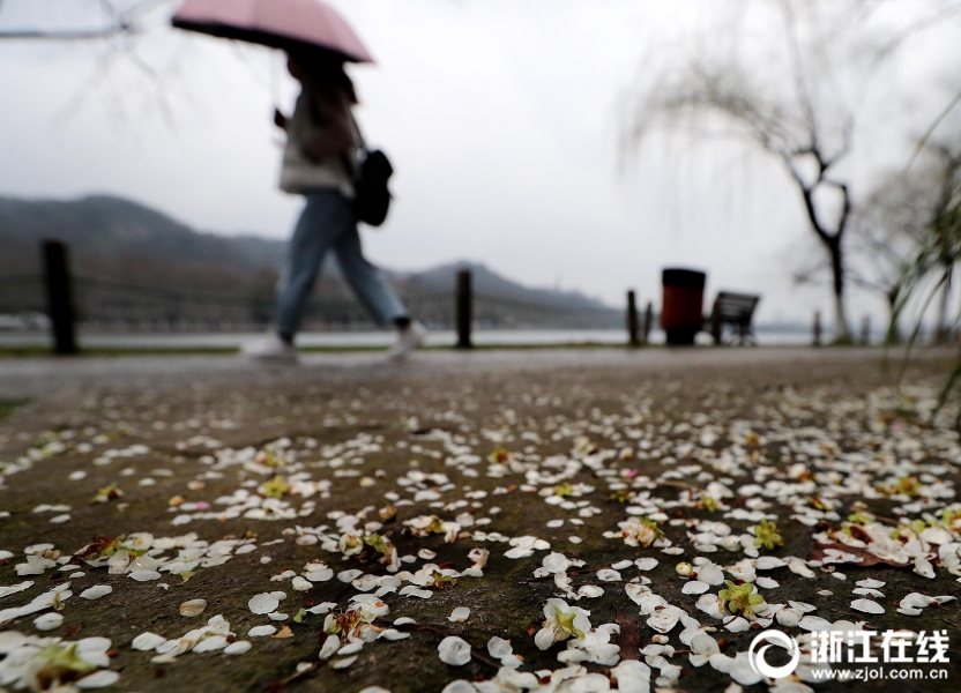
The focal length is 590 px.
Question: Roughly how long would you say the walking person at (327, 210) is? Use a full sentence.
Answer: The actual length of the walking person at (327, 210) is close to 1.57 meters.

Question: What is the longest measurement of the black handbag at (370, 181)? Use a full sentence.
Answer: The estimate for the length of the black handbag at (370, 181) is 0.59 meters.

